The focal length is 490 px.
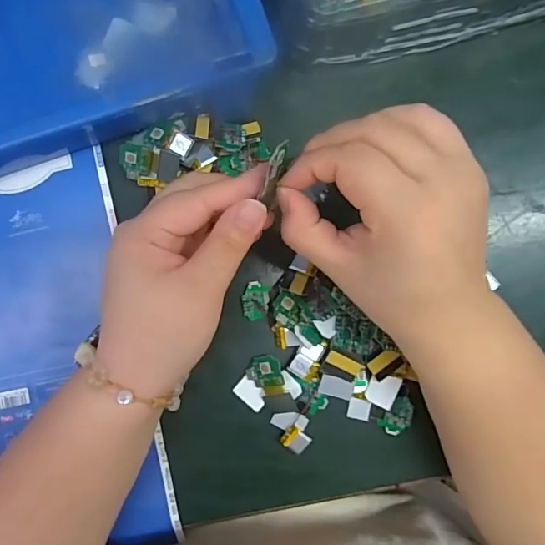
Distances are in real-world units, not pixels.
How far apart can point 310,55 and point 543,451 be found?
0.824ft

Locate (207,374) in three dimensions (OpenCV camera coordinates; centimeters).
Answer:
(-4.7, 6.8, 32.5)

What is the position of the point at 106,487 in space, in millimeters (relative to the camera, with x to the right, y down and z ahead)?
(-90, 113, 248)

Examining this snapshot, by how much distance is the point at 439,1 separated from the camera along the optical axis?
0.30 metres

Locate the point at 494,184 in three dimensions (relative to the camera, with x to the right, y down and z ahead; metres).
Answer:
(0.139, -0.059, 0.347)

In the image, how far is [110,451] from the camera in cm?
24.3

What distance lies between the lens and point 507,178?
13.73 inches

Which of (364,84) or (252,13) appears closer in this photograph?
(252,13)

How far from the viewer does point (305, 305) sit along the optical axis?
1.041ft

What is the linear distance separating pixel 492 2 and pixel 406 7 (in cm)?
5.1

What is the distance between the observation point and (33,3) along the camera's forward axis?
305 millimetres

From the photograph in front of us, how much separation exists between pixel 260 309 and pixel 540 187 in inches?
7.86

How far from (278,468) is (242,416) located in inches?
1.56

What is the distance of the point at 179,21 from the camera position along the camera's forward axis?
309 mm

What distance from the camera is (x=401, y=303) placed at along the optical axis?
0.804ft

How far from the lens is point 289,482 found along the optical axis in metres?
0.33

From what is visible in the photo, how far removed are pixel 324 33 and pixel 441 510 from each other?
331 millimetres

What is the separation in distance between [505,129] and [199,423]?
0.28 metres

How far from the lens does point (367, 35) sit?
0.30 metres
